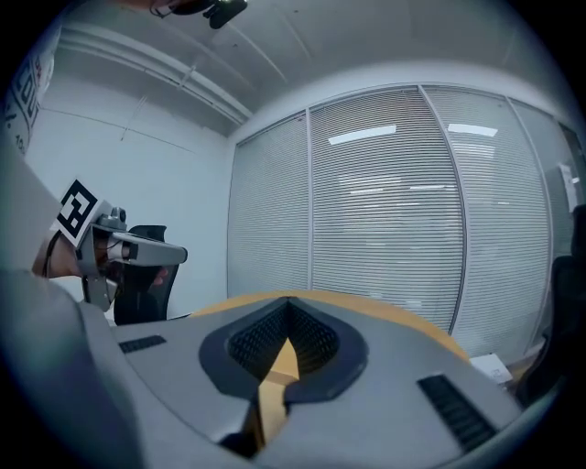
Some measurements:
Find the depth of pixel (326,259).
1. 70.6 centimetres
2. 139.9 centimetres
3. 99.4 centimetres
3
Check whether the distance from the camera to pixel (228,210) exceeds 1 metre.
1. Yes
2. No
1
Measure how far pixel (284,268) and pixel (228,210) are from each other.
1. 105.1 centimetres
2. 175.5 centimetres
1
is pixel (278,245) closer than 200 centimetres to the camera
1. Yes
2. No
1
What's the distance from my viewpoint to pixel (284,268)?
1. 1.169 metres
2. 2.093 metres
1
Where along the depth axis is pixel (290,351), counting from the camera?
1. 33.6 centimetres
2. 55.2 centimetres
1
